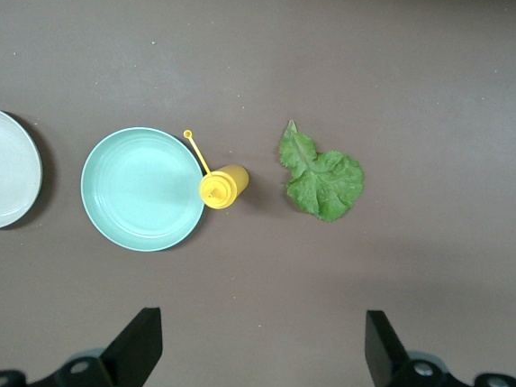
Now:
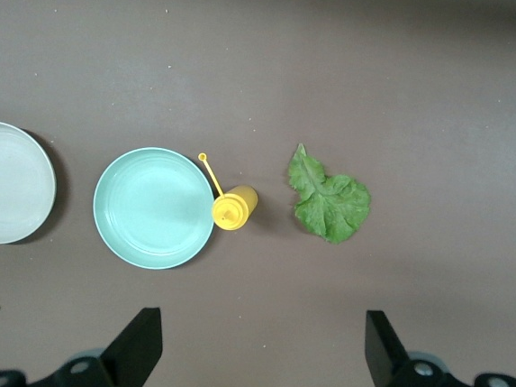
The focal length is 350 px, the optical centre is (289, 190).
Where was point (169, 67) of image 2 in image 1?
[153, 43]
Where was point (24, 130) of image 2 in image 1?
[6, 112]
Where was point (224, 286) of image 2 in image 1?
[217, 267]
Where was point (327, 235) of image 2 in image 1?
[320, 213]
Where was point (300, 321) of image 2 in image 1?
[295, 300]
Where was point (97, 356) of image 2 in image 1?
on the gripper
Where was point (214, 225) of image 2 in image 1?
[204, 204]
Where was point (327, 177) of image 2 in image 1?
[319, 153]
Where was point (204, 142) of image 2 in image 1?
[192, 120]
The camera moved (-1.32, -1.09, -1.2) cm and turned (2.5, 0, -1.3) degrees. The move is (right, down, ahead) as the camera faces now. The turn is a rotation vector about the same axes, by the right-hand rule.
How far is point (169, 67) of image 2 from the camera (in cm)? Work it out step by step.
Same point in image 1: (153, 43)
Lens distortion: small
Without the rotation = (153, 43) rotated by (-2.5, 0, 1.3) degrees = (158, 58)
Shift in x = 158 - 169 = -11 px
Pixels from centre = 158 - 289 = -131 px
Depth = (focal length × move right - pixels from centre × move ahead) / shift = (350 × (-1.32) - (-131) × (-1.2)) / (-11) = (-462 - 157.2) / (-11) = -619.2 / (-11) = 56.3 cm
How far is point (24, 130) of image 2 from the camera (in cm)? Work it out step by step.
Same point in image 1: (6, 112)
Lens distortion: small
Without the rotation = (6, 112) rotated by (-2.5, 0, 1.3) degrees = (10, 122)
Shift in x = 10 - 24 = -14 px
Pixels from centre = 10 - 289 = -279 px
Depth = (focal length × move right - pixels from centre × move ahead) / shift = (350 × (-1.32) - (-279) × (-1.2)) / (-14) = (-462 - 334.8) / (-14) = -796.8 / (-14) = 56.9 cm
